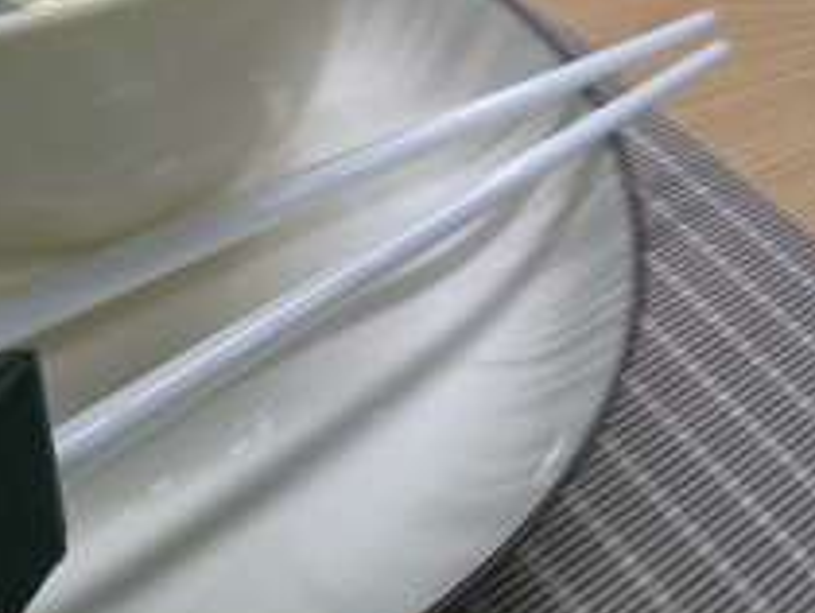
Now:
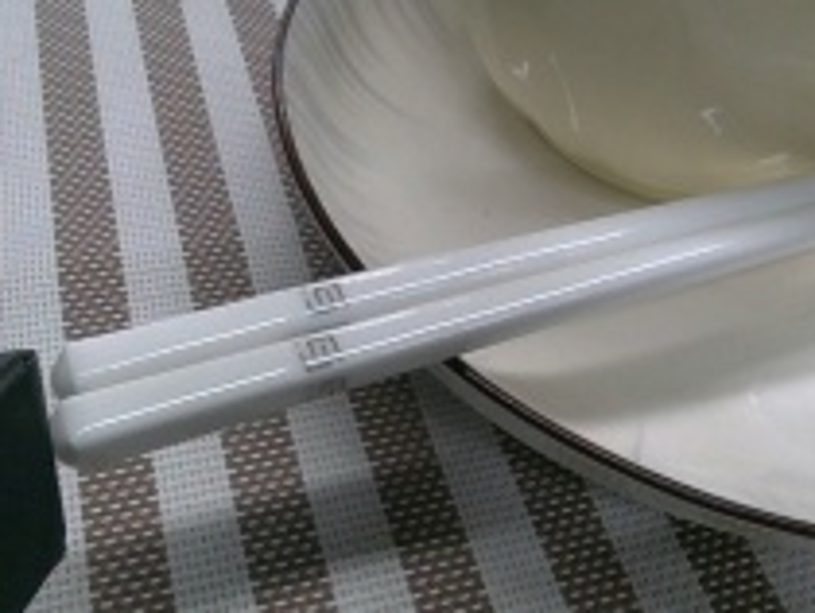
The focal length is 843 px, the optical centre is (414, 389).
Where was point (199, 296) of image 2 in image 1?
out of view
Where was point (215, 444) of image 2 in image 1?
out of view
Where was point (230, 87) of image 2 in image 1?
out of view
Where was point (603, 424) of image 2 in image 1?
out of view
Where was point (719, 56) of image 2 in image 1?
out of view
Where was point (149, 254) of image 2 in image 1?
out of view
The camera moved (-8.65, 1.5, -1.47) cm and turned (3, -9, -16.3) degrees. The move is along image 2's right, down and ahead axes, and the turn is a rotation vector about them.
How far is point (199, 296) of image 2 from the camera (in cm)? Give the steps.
In image 1: out of view, so can't triangulate
Estimated depth ≈ 15.3 cm
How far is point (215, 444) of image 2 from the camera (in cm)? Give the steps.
In image 1: out of view, so can't triangulate
Estimated depth ≈ 13.6 cm
